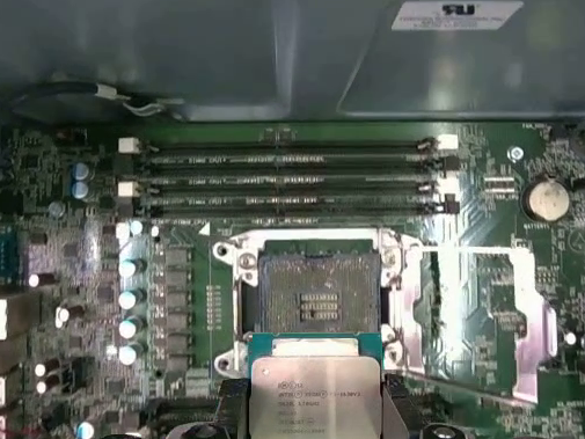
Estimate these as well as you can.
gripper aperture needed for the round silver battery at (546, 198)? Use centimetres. The round silver battery at (546, 198): about 2.3 centimetres.
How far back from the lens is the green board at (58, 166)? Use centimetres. Approximately 22.6 centimetres.
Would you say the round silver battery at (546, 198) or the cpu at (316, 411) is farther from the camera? The round silver battery is farther.
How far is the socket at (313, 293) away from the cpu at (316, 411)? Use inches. I get 3.1 inches.
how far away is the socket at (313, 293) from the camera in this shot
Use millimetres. Approximately 224 millimetres.
